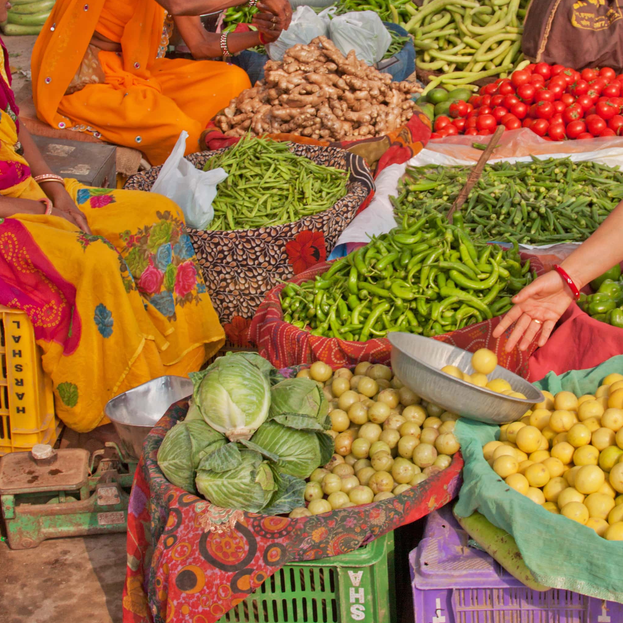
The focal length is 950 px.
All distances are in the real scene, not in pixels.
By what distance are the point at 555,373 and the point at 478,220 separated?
1.26 metres

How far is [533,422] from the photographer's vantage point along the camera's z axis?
2697 millimetres

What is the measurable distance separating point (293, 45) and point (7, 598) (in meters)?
3.35

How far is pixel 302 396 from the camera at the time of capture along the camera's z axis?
8.96ft

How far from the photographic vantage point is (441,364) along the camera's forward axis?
2.97 m

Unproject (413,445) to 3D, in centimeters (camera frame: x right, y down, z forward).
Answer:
(29, 38, 271)

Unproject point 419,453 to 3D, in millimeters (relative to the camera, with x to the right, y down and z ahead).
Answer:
(302, 399, 2670)

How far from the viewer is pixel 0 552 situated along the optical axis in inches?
132

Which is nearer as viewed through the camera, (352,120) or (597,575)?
(597,575)

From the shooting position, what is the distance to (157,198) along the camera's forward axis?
3865 mm

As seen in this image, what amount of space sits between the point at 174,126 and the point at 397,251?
1877 mm

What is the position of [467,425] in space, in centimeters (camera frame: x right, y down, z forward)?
(45, 33, 273)

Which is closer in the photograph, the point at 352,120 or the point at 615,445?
the point at 615,445

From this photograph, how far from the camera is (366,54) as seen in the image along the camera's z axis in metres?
5.41

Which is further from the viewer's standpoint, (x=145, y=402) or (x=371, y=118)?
(x=371, y=118)

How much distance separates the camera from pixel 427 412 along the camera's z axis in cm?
286

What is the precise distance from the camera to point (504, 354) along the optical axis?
3013 mm

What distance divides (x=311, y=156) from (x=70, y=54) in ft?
4.48

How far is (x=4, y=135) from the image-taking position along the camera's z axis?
3602 mm

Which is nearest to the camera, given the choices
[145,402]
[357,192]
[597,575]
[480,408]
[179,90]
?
[597,575]

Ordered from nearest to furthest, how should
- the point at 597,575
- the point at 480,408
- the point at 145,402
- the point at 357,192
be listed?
the point at 597,575, the point at 480,408, the point at 145,402, the point at 357,192

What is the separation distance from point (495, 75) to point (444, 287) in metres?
2.89

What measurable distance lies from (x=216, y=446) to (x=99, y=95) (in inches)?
114
